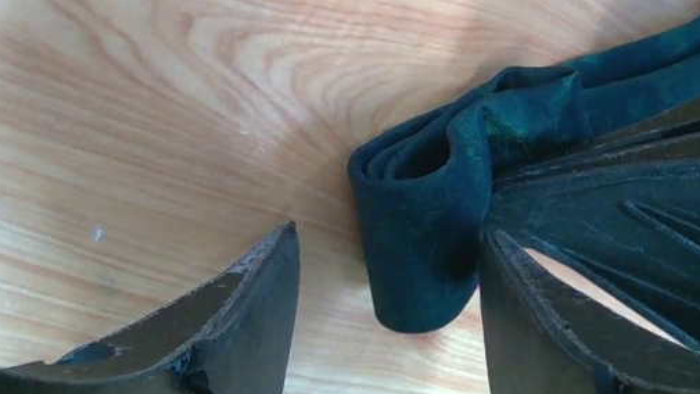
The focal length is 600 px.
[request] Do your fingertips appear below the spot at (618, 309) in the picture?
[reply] Nope.
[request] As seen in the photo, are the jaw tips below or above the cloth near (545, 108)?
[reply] Below.
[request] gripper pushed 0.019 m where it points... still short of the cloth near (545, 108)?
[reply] yep
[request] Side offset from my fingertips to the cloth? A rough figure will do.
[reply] 0.04 m right.
